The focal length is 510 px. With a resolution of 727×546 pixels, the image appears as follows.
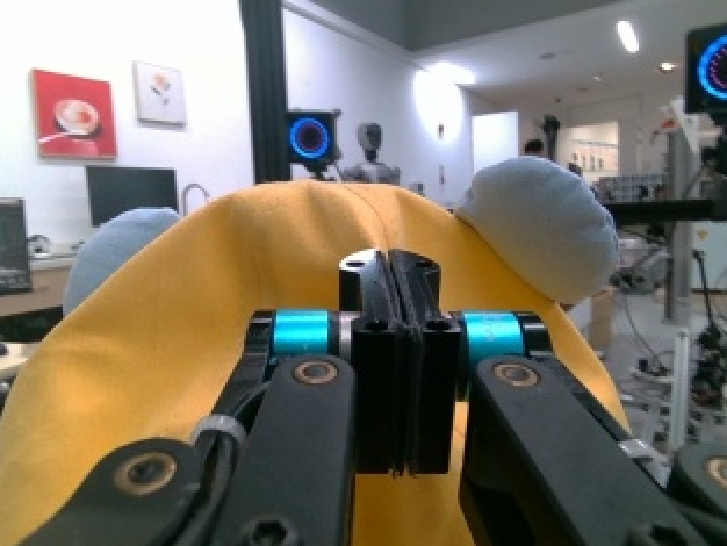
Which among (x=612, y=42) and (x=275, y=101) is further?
(x=612, y=42)

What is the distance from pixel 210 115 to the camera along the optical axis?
3830 mm

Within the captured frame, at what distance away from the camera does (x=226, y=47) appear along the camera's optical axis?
155.28 inches

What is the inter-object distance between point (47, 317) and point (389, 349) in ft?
9.231

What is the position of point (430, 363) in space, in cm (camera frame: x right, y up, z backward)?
(1.1, -1.5, -8.6)

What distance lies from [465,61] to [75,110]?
434.2cm

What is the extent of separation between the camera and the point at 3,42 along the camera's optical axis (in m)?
2.698

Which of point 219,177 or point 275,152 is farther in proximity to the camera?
point 219,177

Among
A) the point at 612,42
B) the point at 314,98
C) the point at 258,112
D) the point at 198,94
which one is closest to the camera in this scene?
the point at 258,112

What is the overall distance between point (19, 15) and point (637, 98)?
18.300 feet

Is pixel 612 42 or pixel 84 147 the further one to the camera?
pixel 612 42

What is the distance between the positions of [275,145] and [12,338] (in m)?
1.808

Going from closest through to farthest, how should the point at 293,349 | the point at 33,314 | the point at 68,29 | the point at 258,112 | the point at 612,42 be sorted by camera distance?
the point at 293,349, the point at 258,112, the point at 33,314, the point at 68,29, the point at 612,42

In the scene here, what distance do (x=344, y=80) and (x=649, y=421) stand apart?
4019 millimetres

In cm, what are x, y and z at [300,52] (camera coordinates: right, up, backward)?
(-57.9, 201.3, -455.8)

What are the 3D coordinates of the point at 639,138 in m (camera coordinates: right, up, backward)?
(2.948, 1.445, -5.529)

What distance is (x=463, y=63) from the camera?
19.308 feet

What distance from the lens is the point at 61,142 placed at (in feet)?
9.709

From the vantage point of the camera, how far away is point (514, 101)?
603.3cm

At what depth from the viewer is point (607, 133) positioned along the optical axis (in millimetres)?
5611

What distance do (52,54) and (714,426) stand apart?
3.903 meters

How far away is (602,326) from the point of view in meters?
3.609

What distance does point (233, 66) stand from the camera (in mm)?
4001
